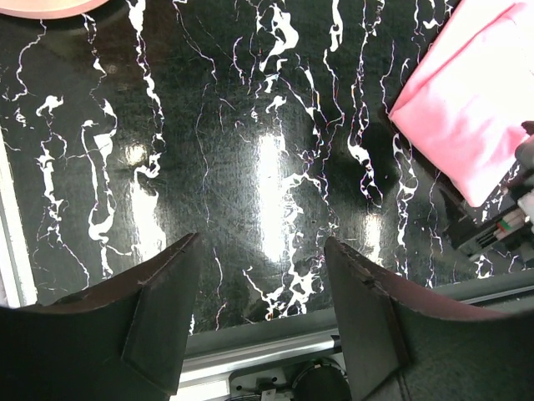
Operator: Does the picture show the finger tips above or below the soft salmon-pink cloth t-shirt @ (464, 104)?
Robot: below
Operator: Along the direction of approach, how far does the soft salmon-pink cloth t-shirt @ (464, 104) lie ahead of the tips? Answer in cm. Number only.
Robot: 22.9
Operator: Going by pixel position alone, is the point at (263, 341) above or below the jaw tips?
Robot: below
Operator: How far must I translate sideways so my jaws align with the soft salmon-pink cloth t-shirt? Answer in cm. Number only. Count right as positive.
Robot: 21.4
